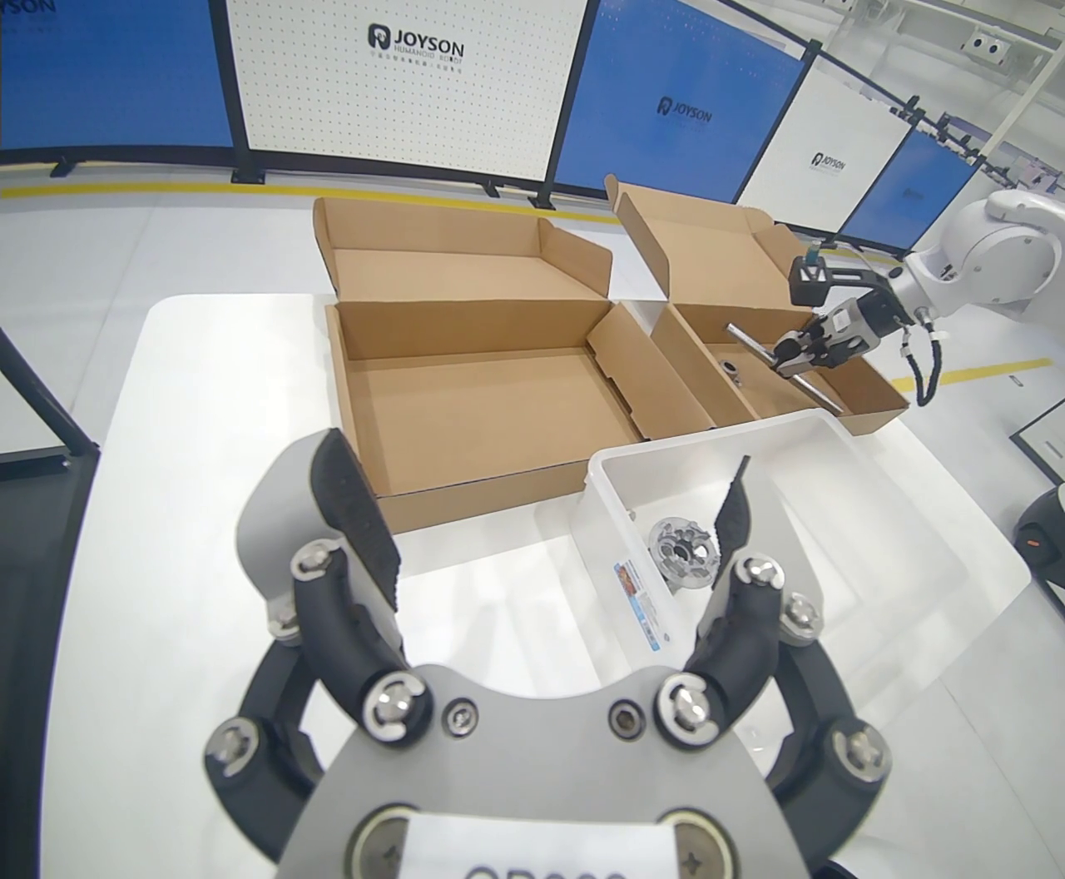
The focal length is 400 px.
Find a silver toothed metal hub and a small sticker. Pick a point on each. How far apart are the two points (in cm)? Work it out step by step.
Silver toothed metal hub: pixel (686, 553), depth ≈ 32.5 cm
Small sticker: pixel (630, 581), depth ≈ 27.5 cm
Gap across the image ≈ 6.0 cm
Depth gap = 32.5 − 27.5 = 5.0 cm
Straight-line distance = √(gap across the image² + depth gap²) = √(6.0² + 5.0²) = 7.8 cm
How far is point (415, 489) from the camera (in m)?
0.356
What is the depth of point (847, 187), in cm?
255.2
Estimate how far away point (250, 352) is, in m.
0.416
